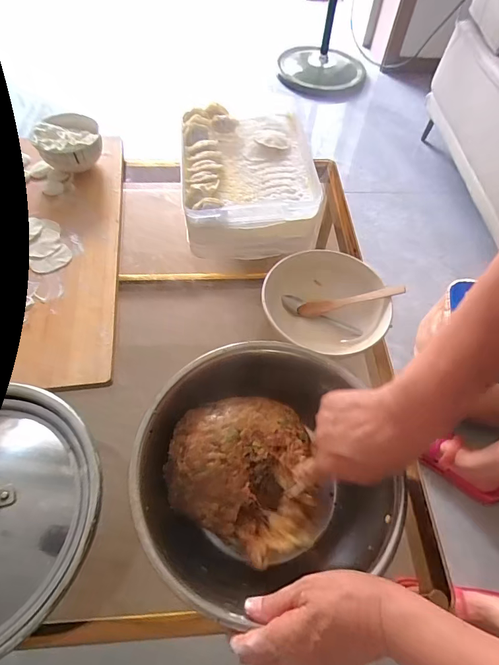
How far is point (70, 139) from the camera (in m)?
0.679
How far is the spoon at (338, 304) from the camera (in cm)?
56.7
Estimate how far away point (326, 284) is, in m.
0.544
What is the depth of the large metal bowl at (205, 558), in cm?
43.4
